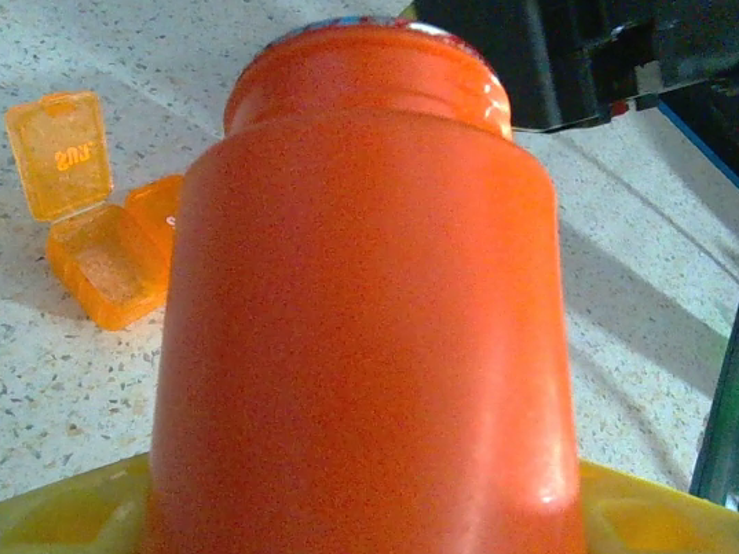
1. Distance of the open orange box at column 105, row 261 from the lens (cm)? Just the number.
17.5
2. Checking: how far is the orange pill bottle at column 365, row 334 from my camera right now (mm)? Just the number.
51
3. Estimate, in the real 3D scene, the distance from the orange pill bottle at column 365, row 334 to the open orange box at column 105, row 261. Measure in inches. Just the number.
6.0
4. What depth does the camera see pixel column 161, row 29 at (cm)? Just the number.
27.3
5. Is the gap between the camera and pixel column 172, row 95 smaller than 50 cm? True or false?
True
